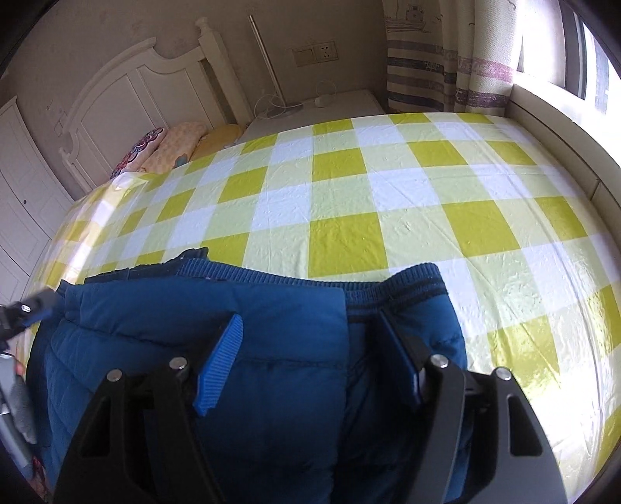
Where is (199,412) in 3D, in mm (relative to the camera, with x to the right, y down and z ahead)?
(-35, 49, 59)

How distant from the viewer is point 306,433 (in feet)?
0.324

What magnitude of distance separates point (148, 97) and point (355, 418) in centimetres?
138.1

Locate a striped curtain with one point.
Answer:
[438,58]

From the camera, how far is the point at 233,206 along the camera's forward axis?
25.0cm

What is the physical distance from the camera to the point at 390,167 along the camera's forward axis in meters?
0.225

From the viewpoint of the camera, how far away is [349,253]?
0.176 m

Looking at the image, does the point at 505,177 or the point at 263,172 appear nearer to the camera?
the point at 505,177

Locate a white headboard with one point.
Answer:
(128,97)

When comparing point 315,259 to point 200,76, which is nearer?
point 315,259

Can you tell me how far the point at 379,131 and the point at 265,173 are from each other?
158mm

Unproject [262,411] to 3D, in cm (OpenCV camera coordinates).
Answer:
(-2.4, 8.0, 10.5)

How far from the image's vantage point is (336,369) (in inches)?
4.57

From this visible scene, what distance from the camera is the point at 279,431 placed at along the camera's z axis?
99mm

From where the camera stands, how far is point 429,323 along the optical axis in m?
0.111

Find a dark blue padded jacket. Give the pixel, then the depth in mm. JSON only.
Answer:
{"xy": [155, 329], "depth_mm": 129}

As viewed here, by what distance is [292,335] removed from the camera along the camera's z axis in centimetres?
12.6

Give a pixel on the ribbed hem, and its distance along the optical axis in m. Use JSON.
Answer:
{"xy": [396, 283], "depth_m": 0.134}

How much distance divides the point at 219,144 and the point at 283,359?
3.012 ft

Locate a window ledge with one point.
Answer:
(551,112)

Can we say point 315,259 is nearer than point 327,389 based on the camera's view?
No

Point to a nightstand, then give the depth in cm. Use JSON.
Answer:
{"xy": [333, 104], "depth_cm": 75.5}

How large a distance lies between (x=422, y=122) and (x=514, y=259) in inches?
9.34
